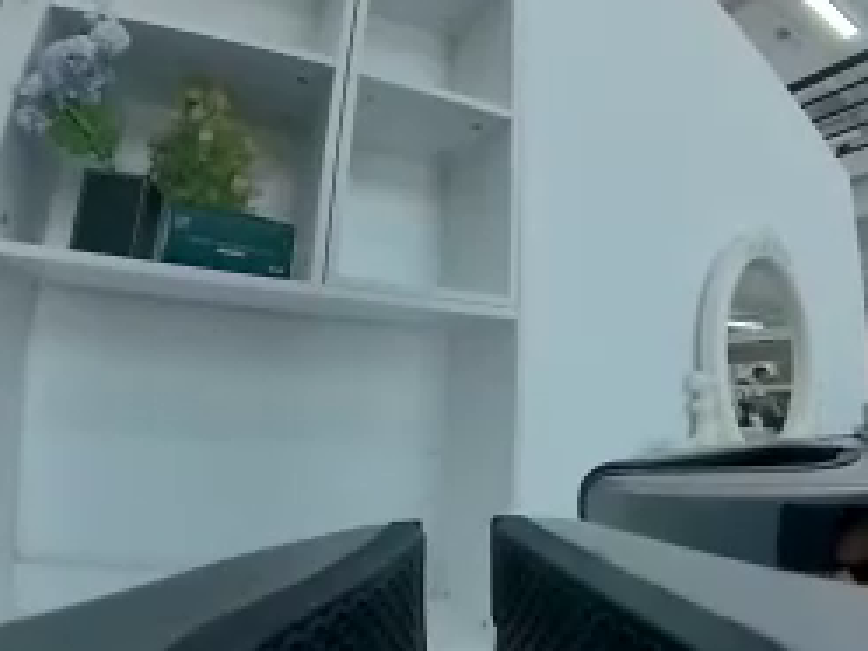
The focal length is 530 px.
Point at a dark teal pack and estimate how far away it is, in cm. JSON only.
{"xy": [222, 246], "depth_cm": 61.3}
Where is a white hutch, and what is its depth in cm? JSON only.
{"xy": [194, 432], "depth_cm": 75.5}
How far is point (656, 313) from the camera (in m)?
1.238
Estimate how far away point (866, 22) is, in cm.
452.0
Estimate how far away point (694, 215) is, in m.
1.381
